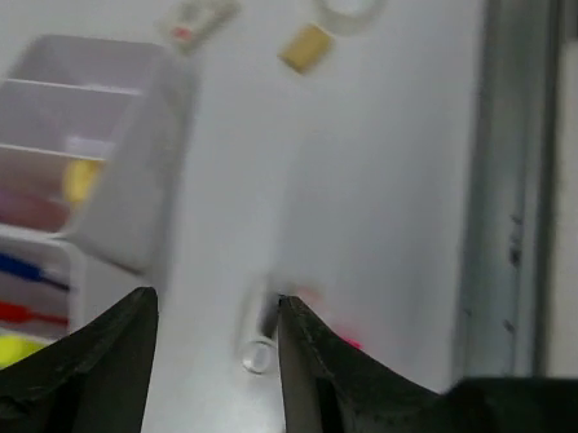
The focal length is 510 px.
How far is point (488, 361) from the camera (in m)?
0.329
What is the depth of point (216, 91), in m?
0.392
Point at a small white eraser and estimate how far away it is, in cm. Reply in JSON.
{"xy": [207, 7], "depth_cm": 39.1}
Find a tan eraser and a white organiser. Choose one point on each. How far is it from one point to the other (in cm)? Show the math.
Tan eraser: pixel (310, 43), depth ≈ 37.5 cm
White organiser: pixel (110, 101), depth ≈ 31.0 cm
Offset across the image ≈ 14.6 cm
Depth offset = 37.5 − 31.0 = 6.5 cm
Straight-line distance = √(offset across the image² + depth offset²) = √(14.6² + 6.5²) = 16.0 cm
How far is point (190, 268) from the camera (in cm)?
36.8
